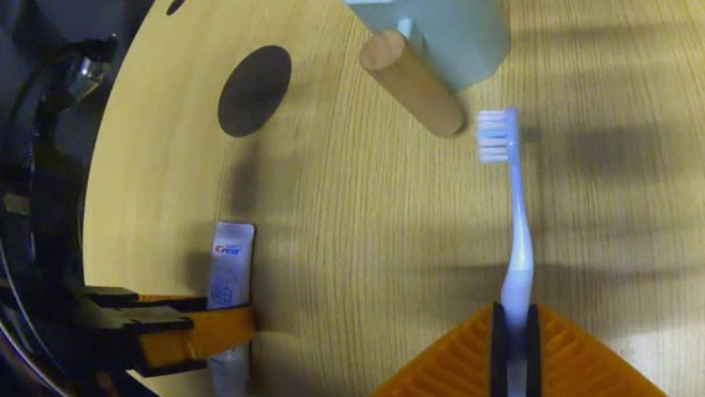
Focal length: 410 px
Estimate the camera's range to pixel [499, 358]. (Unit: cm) Estimated at 11 cm.
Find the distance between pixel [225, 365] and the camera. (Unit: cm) 26 cm or so.
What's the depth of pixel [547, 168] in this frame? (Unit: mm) 182 mm, roughly.
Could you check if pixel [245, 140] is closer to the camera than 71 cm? yes
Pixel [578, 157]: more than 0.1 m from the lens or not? yes
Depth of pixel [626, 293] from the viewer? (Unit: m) I'd say 0.15 m.
